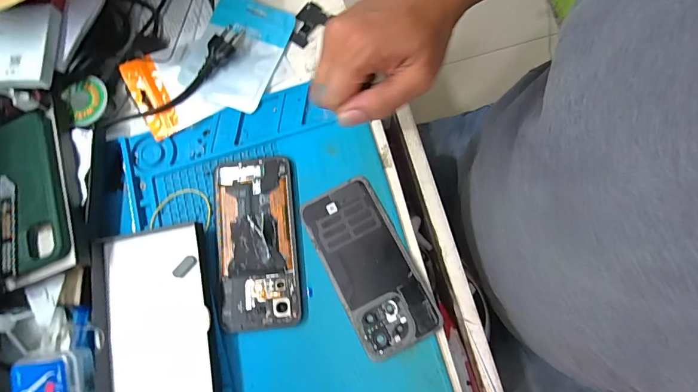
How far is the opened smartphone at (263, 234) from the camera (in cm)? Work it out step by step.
Edges: (249, 159), (262, 329)
Real size across the line of sight: about 16.1 cm
Size in pixels = sqrt((262 - 249)^2 + (329 - 159)^2) = 170 px
Focal length: about 380 px
Distance = focal length * real size / size in pixels = 380 * 16.1 / 170 = 36.0 cm
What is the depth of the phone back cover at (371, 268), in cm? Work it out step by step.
Edges: (332, 189), (411, 345)
Real size across the line of sight: about 16.2 cm
Size in pixels = sqrt((411 - 332)^2 + (345 - 189)^2) = 175 px
Distance = focal length * real size / size in pixels = 380 * 16.2 / 175 = 35.2 cm
